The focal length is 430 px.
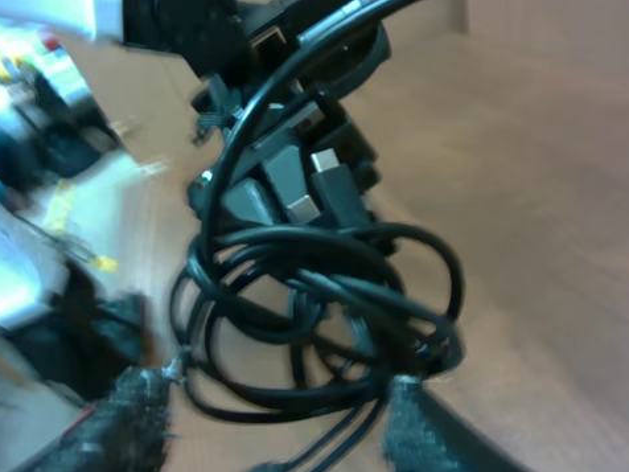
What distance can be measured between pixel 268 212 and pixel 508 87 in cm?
63.4

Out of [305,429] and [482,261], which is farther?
[482,261]

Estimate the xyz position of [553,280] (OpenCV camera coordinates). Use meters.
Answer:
(0.224, 0.042, 0.419)

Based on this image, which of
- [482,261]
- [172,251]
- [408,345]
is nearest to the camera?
[408,345]

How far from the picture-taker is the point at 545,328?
0.386 m

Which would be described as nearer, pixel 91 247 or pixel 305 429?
pixel 305 429

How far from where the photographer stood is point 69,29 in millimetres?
235

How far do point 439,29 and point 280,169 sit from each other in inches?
35.83

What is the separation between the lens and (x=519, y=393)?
35.2 centimetres

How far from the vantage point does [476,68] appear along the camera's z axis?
791mm

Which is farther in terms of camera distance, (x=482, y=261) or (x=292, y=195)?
(x=482, y=261)

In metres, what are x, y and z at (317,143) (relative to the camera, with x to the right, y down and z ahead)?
(0.001, -0.049, 0.230)

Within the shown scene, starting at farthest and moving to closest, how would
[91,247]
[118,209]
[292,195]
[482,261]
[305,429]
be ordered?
[118,209]
[91,247]
[482,261]
[305,429]
[292,195]

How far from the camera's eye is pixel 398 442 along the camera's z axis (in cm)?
8.7

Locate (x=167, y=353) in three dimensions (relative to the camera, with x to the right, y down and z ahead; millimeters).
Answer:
(-176, 140, 499)

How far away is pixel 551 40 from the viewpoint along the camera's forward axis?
28.74 inches

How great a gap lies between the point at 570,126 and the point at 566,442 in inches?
16.66

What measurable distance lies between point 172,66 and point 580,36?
701mm

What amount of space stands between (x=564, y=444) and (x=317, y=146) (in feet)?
0.913

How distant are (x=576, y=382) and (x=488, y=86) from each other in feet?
1.748

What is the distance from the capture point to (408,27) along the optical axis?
3.088 ft

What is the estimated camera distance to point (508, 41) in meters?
0.824

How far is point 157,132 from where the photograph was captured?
88.4cm
